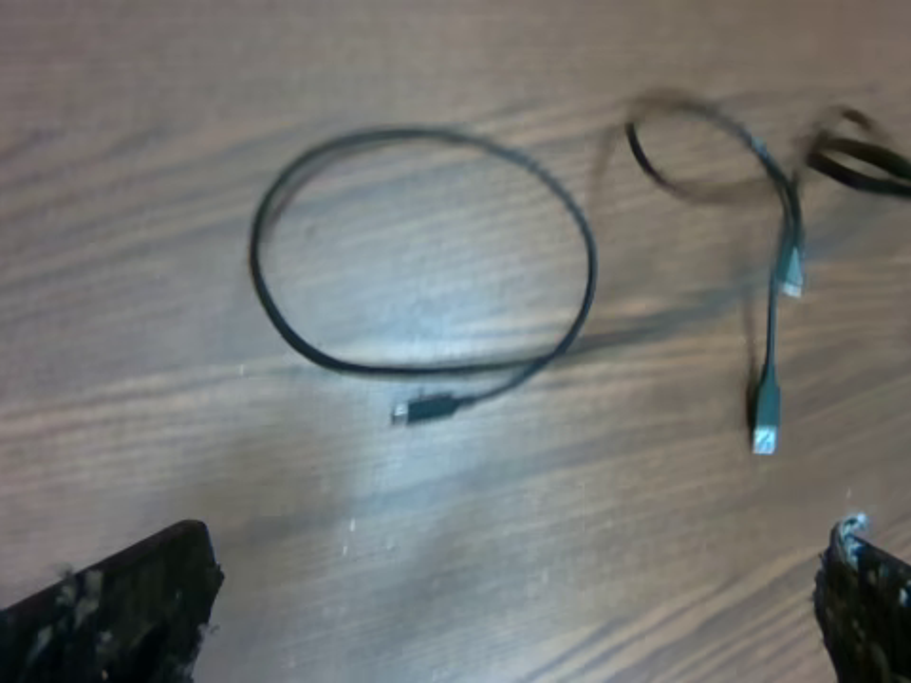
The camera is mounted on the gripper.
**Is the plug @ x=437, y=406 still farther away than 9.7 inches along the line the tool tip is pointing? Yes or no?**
No

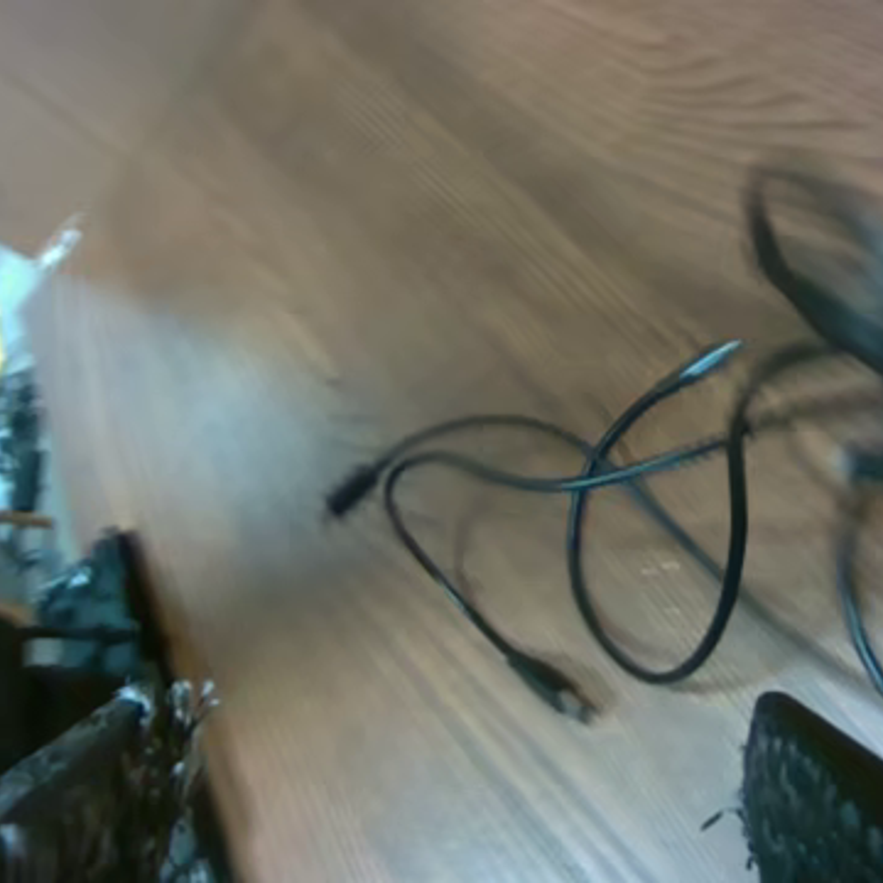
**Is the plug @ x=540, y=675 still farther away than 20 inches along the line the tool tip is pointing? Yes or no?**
No

